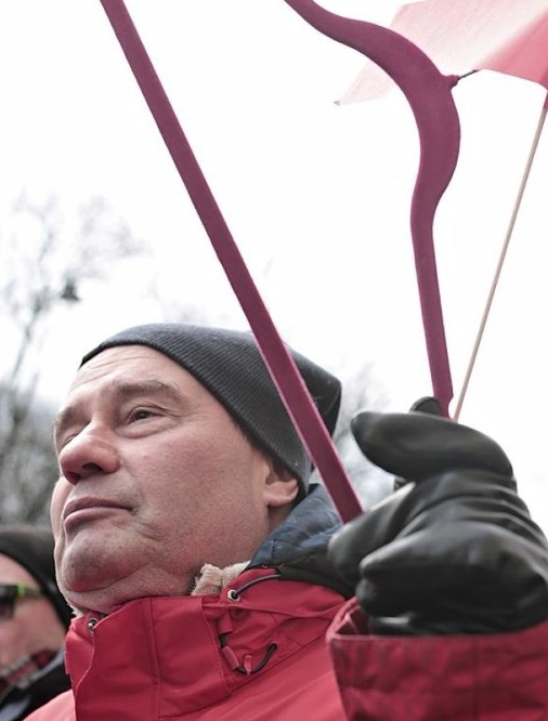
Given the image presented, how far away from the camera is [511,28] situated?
6.11 feet

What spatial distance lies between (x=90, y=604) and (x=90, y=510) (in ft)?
0.53

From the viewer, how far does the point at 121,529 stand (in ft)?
7.16

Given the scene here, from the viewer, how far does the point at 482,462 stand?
1380 mm

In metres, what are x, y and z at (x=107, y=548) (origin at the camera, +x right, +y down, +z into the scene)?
(-0.28, 0.32, 2.16)

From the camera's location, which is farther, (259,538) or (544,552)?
(259,538)

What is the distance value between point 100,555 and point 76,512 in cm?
11

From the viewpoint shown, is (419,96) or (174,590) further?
(174,590)

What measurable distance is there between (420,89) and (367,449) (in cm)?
57

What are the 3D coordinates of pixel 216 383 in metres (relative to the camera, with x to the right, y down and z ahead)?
(-0.11, 0.05, 2.45)

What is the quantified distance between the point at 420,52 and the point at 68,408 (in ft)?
3.47

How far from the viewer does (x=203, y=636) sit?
206cm

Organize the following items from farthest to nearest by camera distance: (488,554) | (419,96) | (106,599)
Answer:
(106,599), (419,96), (488,554)

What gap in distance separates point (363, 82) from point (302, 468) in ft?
2.92

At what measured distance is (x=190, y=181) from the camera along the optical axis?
5.19 feet

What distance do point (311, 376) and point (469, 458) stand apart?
1.35m

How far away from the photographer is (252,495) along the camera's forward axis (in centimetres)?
238

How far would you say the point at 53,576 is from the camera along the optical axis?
4394 mm

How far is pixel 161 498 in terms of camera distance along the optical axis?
2.24m

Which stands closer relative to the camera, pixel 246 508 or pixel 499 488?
pixel 499 488

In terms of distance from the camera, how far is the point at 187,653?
6.77 feet

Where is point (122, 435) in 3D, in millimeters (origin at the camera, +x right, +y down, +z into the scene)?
(-277, 138, 2327)

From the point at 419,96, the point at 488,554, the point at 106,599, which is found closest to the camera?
the point at 488,554
